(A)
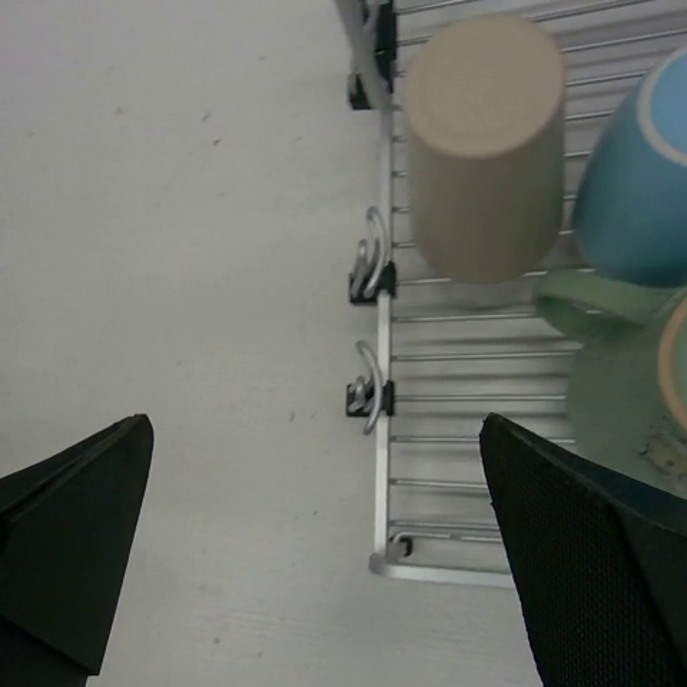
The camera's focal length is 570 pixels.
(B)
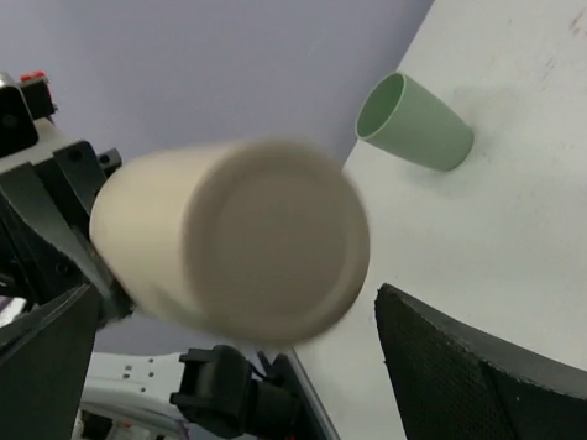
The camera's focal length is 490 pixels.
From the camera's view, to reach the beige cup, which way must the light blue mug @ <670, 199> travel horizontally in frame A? Left.
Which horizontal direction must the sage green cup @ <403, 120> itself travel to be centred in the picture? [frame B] Left.
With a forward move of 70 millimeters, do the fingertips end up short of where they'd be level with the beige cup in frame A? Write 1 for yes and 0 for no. 1
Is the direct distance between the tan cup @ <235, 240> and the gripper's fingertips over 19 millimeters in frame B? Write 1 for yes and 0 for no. 1
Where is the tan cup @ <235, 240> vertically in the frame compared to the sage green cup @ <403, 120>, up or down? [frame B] Down.
